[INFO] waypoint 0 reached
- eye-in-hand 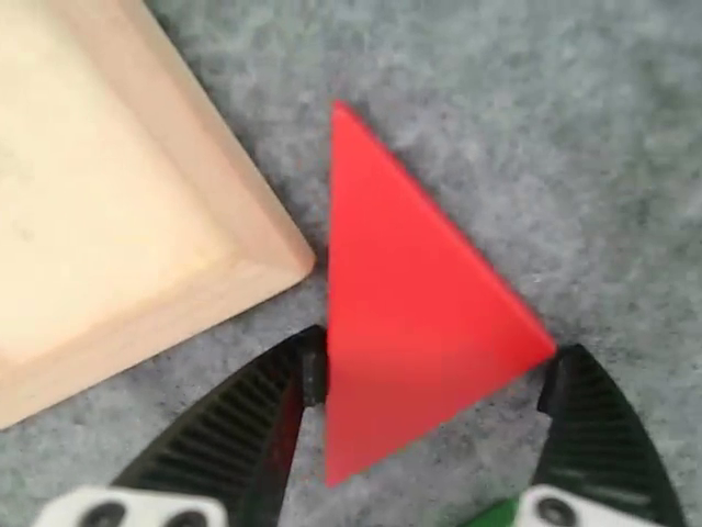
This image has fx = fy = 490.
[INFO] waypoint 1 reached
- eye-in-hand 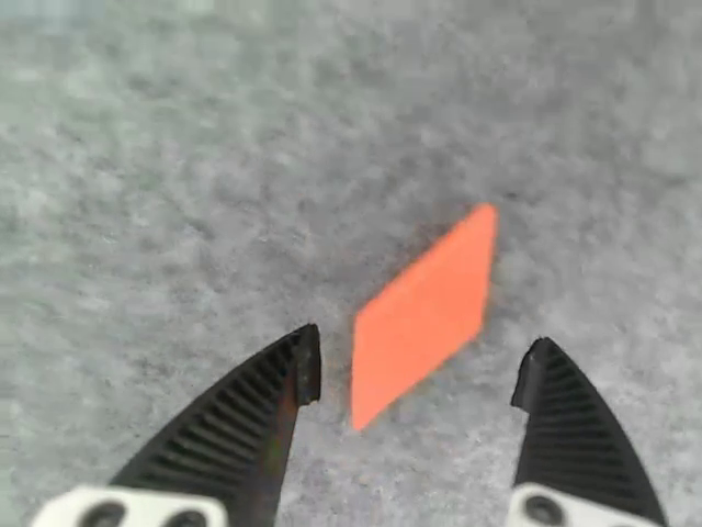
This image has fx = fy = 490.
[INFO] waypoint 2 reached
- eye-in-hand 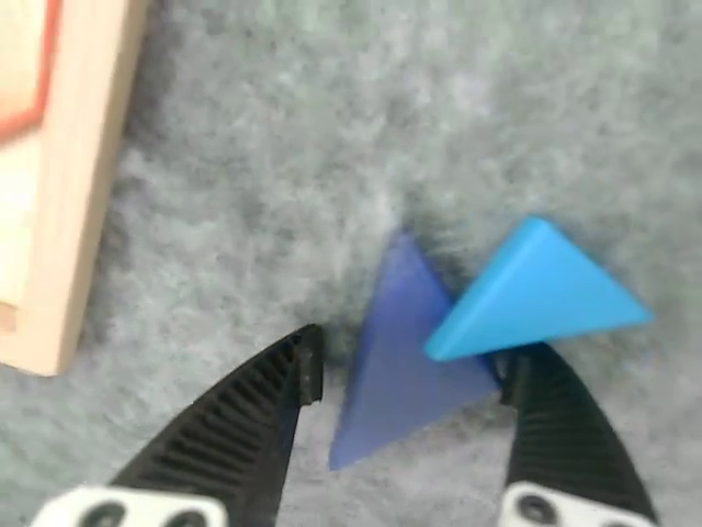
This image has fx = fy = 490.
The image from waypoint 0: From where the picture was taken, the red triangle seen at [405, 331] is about eleven centimetres away.
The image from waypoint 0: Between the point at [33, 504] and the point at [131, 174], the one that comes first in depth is the point at [131, 174].
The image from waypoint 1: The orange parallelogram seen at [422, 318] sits fourteen centimetres from the camera.
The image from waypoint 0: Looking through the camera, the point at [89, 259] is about eleven centimetres away.
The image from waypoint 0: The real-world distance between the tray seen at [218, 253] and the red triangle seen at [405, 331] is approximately four centimetres.
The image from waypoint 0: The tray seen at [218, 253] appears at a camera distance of ten centimetres.
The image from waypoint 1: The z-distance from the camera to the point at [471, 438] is sixteen centimetres.
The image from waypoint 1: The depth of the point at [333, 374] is fifteen centimetres.
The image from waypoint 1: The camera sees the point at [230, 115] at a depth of twelve centimetres.
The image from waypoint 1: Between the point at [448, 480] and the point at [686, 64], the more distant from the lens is the point at [448, 480].
